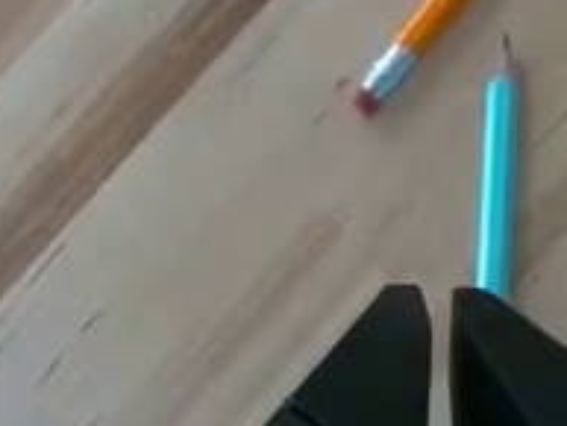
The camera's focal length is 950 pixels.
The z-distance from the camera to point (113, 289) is 256 mm.
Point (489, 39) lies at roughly 237 mm from the camera.
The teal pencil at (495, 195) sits 231 mm from the camera.
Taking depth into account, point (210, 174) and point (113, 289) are 40 mm apart.
